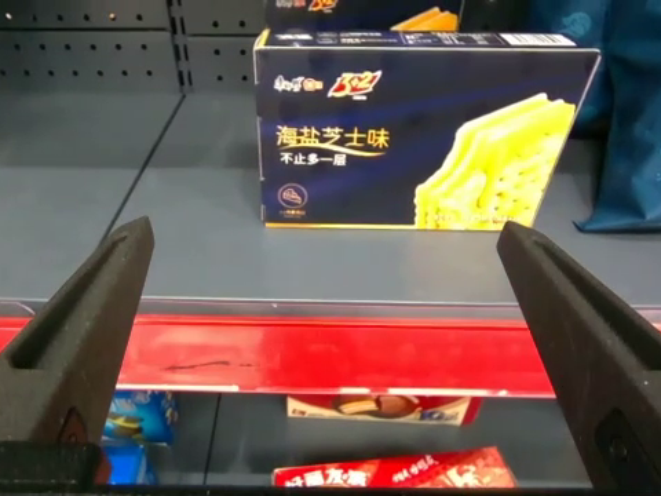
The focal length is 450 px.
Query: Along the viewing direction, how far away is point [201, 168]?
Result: 0.32 m
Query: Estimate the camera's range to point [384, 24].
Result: 0.37 m
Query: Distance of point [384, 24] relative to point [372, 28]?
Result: 0.01 m
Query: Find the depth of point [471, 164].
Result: 0.25 m
